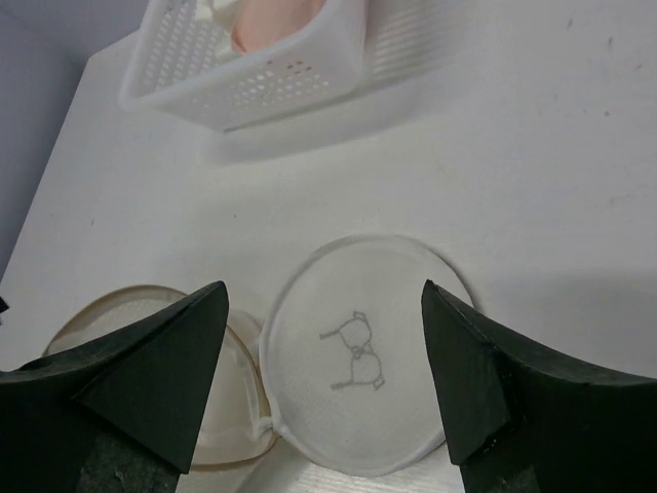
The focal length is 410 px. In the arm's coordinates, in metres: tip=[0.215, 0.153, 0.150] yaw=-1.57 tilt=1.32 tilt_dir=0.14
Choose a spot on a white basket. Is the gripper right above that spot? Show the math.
White basket: pixel (188, 95)
Going straight down, the gripper lands at: (441, 349)
Error right in the image ≈ -0.175 m
Error up in the image ≈ 0.221 m
Image right, in the arm's axes = (cos(yaw), sin(yaw)) = (cos(-1.57), sin(-1.57)) = (0.001, -1.000)
Image up, in the arm's axes = (-sin(yaw), cos(yaw)) = (1.000, 0.001)
Move = error right × image right + error up × image up = -0.175 × (0.001, -1.000) + 0.221 × (1.000, 0.001) = (0.221, 0.175) m
Target = tip + move = (0.215, 0.153) + (0.221, 0.175) = (0.436, 0.328) m
Distance to move = √(0.221² + 0.175²) = 0.282 m
Lined up (within 0.02 m)? 0.282 ≥ 0.02, so no
